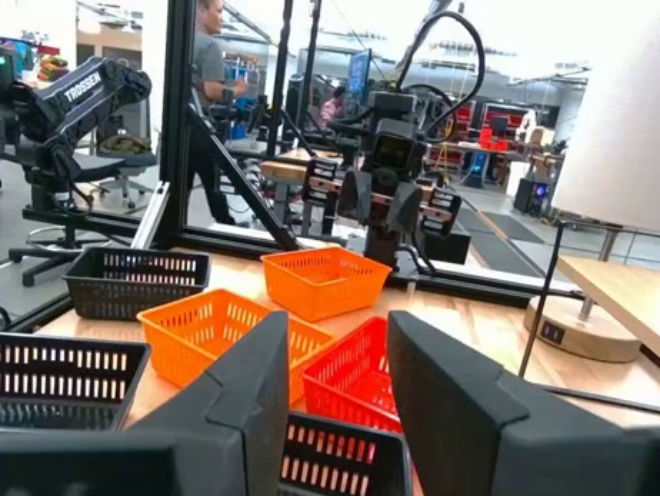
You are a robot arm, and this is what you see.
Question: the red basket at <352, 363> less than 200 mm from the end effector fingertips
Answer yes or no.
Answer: no

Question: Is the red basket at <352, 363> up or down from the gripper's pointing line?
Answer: down

